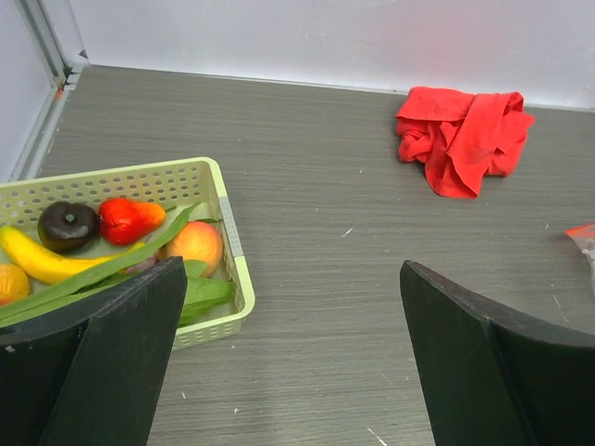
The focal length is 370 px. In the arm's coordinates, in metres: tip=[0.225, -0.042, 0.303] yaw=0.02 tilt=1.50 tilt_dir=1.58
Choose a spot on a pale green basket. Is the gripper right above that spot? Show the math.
Pale green basket: pixel (184, 181)
Where the gripper would land: (252, 395)
Gap right in the picture: about -0.106 m
Gap up in the picture: about 0.237 m
Picture right, in the arm's axes = (cos(yaw), sin(yaw)) = (cos(0.02), sin(0.02)) = (1.000, 0.020)
Picture up, in the arm's axes = (-sin(yaw), cos(yaw)) = (-0.020, 1.000)
Move = gap right * picture right + gap up * picture up = -0.106 * (1.000, 0.020) + 0.237 * (-0.020, 1.000) = (-0.111, 0.235) m
New position = tip + move = (0.225, -0.042) + (-0.111, 0.235) = (0.114, 0.193) m
Length of the move = sqrt((-0.111)^2 + 0.235^2) = 0.260 m
Lined up (within 0.02 m)? 0.260 >= 0.02, so no
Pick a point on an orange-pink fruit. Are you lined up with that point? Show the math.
Orange-pink fruit: pixel (199, 242)
Where the gripper would land: (252, 395)
Gap right in the picture: about -0.072 m
Gap up in the picture: about 0.140 m
Picture right, in the arm's axes = (cos(yaw), sin(yaw)) = (cos(0.02), sin(0.02)) = (1.000, 0.020)
Picture up, in the arm's axes = (-sin(yaw), cos(yaw)) = (-0.020, 1.000)
Move = gap right * picture right + gap up * picture up = -0.072 * (1.000, 0.020) + 0.140 * (-0.020, 1.000) = (-0.075, 0.139) m
New position = tip + move = (0.225, -0.042) + (-0.075, 0.139) = (0.150, 0.097) m
Length of the move = sqrt((-0.075)^2 + 0.139^2) = 0.158 m
Lined up (within 0.02 m)? 0.158 >= 0.02, so no
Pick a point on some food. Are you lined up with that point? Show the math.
Food: pixel (67, 225)
Where the gripper would land: (252, 395)
Gap right in the picture: about -0.220 m
Gap up in the picture: about 0.156 m
Picture right, in the arm's axes = (cos(yaw), sin(yaw)) = (cos(0.02), sin(0.02)) = (1.000, 0.020)
Picture up, in the arm's axes = (-sin(yaw), cos(yaw)) = (-0.020, 1.000)
Move = gap right * picture right + gap up * picture up = -0.220 * (1.000, 0.020) + 0.156 * (-0.020, 1.000) = (-0.223, 0.152) m
New position = tip + move = (0.225, -0.042) + (-0.223, 0.152) = (0.002, 0.110) m
Length of the move = sqrt((-0.223)^2 + 0.152^2) = 0.270 m
Lined up (within 0.02 m)? 0.270 >= 0.02, so no
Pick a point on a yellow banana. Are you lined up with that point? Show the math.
Yellow banana: pixel (48, 267)
Where the gripper would land: (252, 395)
Gap right in the picture: about -0.230 m
Gap up in the picture: about 0.113 m
Picture right, in the arm's axes = (cos(yaw), sin(yaw)) = (cos(0.02), sin(0.02)) = (1.000, 0.020)
Picture up, in the arm's axes = (-sin(yaw), cos(yaw)) = (-0.020, 1.000)
Move = gap right * picture right + gap up * picture up = -0.230 * (1.000, 0.020) + 0.113 * (-0.020, 1.000) = (-0.232, 0.108) m
New position = tip + move = (0.225, -0.042) + (-0.232, 0.108) = (-0.007, 0.066) m
Length of the move = sqrt((-0.232)^2 + 0.108^2) = 0.256 m
Lined up (within 0.02 m)? 0.256 >= 0.02, so no
